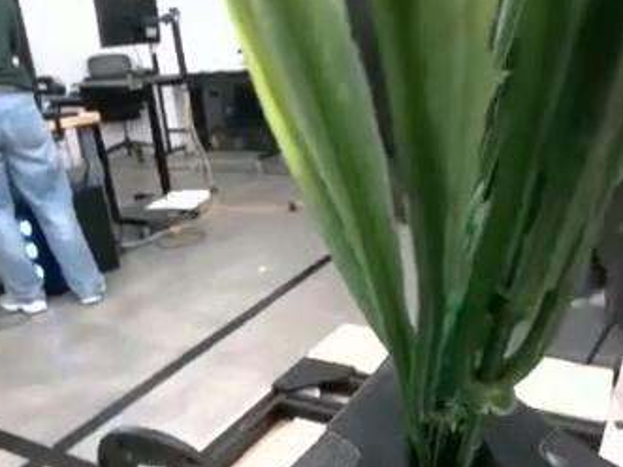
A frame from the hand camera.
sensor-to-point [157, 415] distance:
2.11 m
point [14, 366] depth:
2.58 m
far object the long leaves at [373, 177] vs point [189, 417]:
point [189, 417]
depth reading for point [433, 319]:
0.07 m
